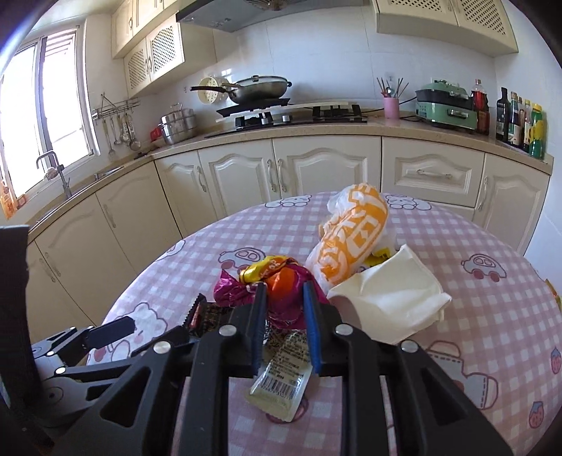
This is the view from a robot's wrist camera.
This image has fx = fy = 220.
Operator: So how far away from us is the pan at (259,88) in this picture?
[a] 45.6 cm [b] 23.8 cm [c] 12.5 cm [d] 87.2 cm
Robot: d
Operator: So how far away from us is the green appliance at (446,101) in this picture?
[a] 101.2 cm [b] 51.3 cm
Robot: b
Operator: So how far away from us is the white paper cup at (383,301) in this picture?
[a] 6.6 cm [b] 1.6 cm [c] 13.2 cm [d] 3.3 cm
Robot: c
Operator: So how far away from us is pixel (367,345) in this picture?
[a] 6.7 cm [b] 1.6 cm [c] 3.3 cm
Robot: a
Operator: So how far away from us is pixel (418,87) in this picture?
[a] 47.1 cm [b] 80.1 cm
Robot: b
Operator: So how far away from us is pixel (274,332) in this picture?
[a] 2.3 cm [b] 4.4 cm [c] 16.2 cm [d] 8.4 cm
Robot: c
Operator: Who's closer to the camera, pixel (150,174) or pixel (245,81)?
[a] pixel (150,174) [b] pixel (245,81)
Robot: b
